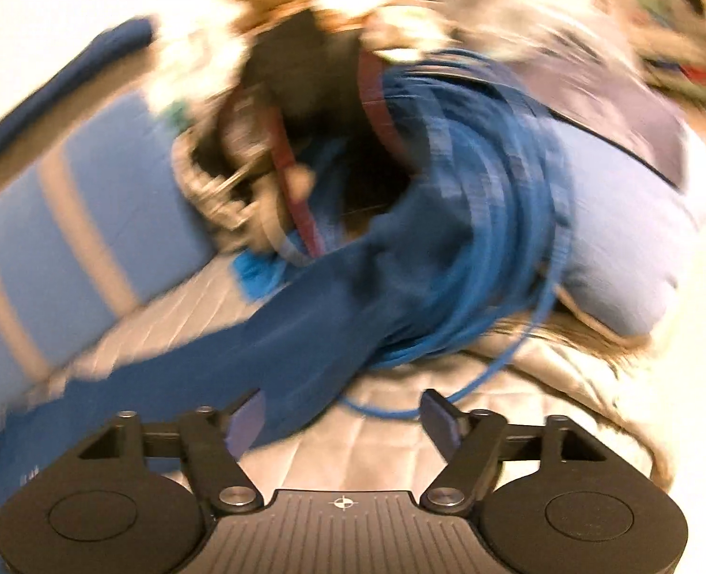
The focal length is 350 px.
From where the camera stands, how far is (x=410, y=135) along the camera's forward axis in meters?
0.275

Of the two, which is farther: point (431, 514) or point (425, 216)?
point (425, 216)

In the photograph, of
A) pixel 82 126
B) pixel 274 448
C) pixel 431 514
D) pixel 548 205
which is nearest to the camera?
pixel 431 514

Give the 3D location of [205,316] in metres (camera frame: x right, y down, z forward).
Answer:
(-0.183, 0.035, 0.416)

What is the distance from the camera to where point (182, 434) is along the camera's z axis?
73mm

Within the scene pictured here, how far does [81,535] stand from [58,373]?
2.069 feet

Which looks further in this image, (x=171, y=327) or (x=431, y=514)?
(x=171, y=327)

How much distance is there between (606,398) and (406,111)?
0.264 meters

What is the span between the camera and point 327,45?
0.394 meters

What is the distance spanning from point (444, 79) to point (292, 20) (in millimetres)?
305

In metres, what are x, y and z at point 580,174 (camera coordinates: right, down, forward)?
(0.162, -0.083, 0.208)

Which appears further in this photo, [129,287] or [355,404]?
[129,287]

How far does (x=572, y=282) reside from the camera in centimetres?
20.1

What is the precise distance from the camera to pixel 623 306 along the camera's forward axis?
0.596 ft

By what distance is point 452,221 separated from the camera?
21.6 centimetres

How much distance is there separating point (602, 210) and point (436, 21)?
302mm

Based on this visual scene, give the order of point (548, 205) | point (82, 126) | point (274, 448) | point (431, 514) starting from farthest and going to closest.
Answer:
point (82, 126)
point (274, 448)
point (548, 205)
point (431, 514)

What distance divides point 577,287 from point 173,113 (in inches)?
23.63

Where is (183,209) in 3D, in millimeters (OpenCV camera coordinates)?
(-251, -119, 482)

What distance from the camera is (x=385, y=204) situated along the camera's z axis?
0.378 metres

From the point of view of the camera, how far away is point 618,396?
17.8 cm

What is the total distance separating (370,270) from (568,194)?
0.150 meters

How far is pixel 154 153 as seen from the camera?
447 millimetres
